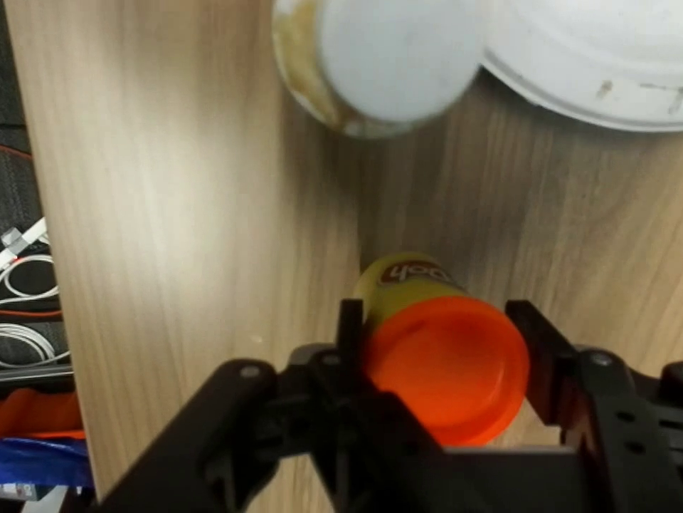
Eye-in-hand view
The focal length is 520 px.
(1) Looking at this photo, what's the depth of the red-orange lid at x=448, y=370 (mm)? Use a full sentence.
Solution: The distance from the camera to the red-orange lid at x=448, y=370 is 148 mm.
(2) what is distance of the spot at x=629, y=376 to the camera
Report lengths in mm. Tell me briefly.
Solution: The camera depth at the spot at x=629, y=376 is 118 mm.
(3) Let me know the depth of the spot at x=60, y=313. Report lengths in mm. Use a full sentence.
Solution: Looking through the camera, the spot at x=60, y=313 is about 1368 mm away.
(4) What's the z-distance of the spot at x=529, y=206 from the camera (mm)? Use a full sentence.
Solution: The distance from the camera to the spot at x=529, y=206 is 203 mm.
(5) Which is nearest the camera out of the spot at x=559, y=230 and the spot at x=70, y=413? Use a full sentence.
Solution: Of the spot at x=559, y=230 and the spot at x=70, y=413, the shallower in depth is the spot at x=559, y=230.
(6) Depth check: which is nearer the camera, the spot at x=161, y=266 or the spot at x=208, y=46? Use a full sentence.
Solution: Measured from the camera, the closer of the spot at x=161, y=266 and the spot at x=208, y=46 is the spot at x=208, y=46.
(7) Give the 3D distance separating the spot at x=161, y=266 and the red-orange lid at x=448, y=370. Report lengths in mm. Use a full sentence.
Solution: The actual distance between the spot at x=161, y=266 and the red-orange lid at x=448, y=370 is close to 113 mm.
